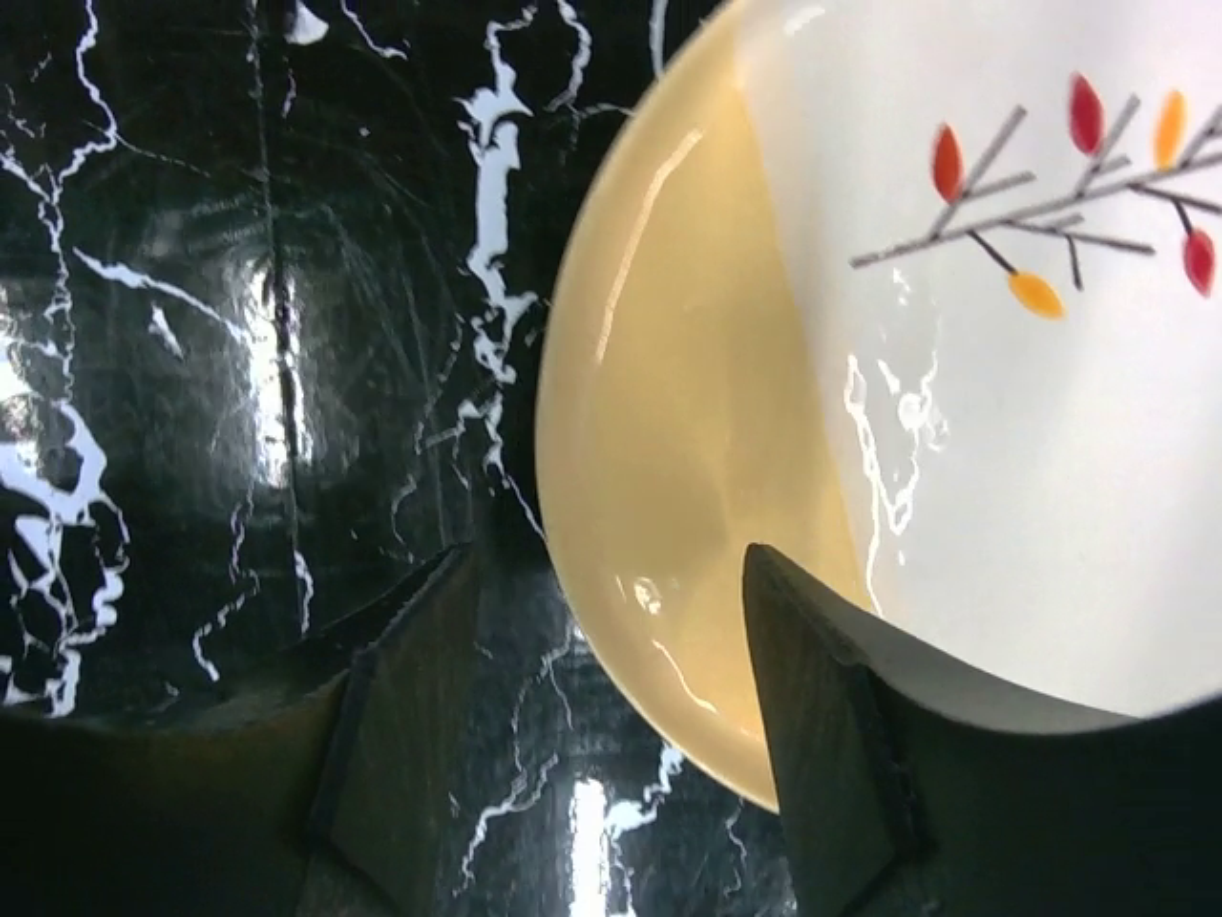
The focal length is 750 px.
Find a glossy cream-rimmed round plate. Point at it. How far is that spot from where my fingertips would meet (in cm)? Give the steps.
Where the fingertips would meet: at (609, 564), depth ≈ 14.9 cm
Glossy cream-rimmed round plate: at (680, 447), depth ≈ 15.6 cm
Forward = object depth - fingertip depth = 15.6 - 14.9 = 0.7 cm
Right of the fingertips ≈ 1.5 cm
Down from the fingertips ≈ -2.3 cm
Straight-line distance = sqrt(forward^2 + right^2 + down^2) = sqrt(0.7^2 + 1.5^2 + (-2.3)^2) = 2.8 cm
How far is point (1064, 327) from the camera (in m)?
0.153
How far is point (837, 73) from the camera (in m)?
0.136
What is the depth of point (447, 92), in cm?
13.9
